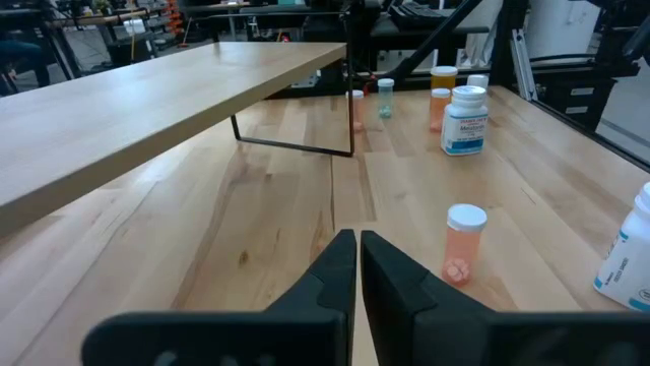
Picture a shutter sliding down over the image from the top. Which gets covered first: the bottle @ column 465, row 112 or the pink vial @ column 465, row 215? the bottle
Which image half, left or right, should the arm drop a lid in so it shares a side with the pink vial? right
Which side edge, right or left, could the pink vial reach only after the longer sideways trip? left
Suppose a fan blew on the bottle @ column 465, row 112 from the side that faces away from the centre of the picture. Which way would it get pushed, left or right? left
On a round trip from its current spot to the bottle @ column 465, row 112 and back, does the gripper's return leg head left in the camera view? yes
